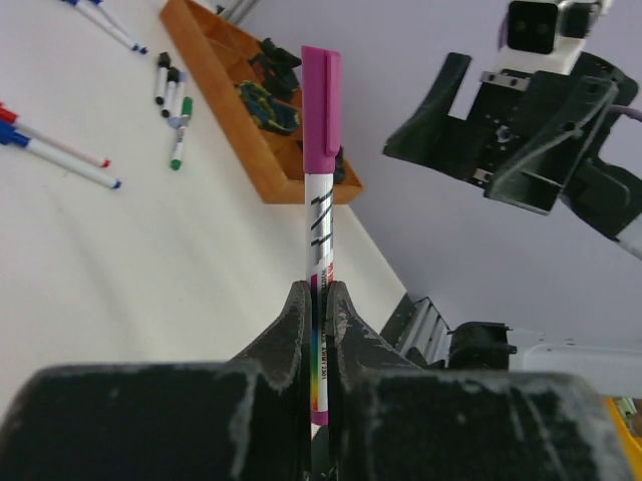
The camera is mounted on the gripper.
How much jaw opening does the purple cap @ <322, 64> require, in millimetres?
12 millimetres.

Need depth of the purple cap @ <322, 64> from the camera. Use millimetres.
120 millimetres.

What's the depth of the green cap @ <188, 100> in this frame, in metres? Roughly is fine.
0.50 metres.

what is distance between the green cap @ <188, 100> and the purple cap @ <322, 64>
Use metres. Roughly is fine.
0.44 metres.

